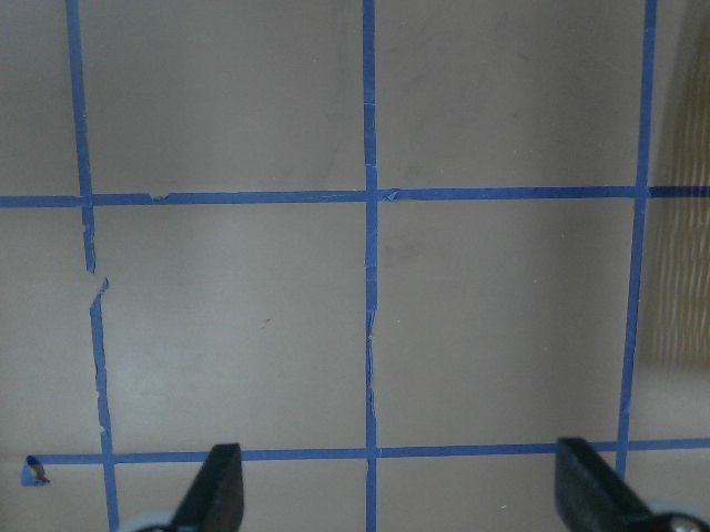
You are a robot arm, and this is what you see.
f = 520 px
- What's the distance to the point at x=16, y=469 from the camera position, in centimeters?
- 48.1 centimeters
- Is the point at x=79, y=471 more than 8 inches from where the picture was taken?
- yes
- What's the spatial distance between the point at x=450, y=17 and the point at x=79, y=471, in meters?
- 0.527 meters
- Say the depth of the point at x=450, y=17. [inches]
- 16.8 inches
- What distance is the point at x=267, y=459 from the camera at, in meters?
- 0.485 meters
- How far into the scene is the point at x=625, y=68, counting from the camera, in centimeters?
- 43.6 centimeters
